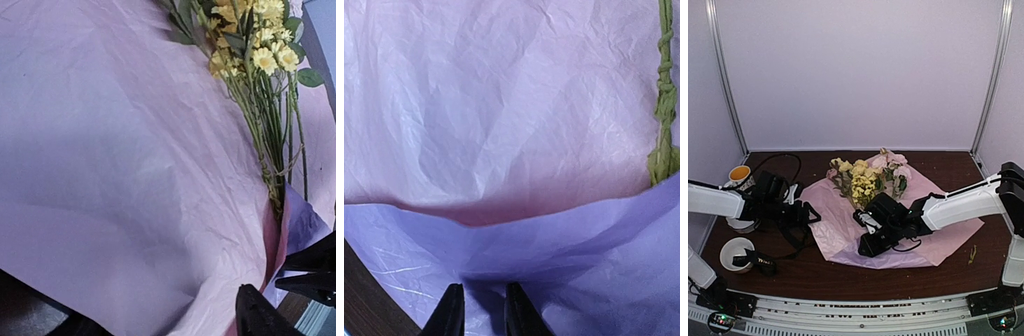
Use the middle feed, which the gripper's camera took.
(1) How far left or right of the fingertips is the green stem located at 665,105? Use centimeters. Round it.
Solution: Right: 7 cm.
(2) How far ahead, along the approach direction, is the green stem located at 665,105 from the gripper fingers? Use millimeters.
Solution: Roughly 14 mm.
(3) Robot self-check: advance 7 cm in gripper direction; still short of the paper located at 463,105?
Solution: No.
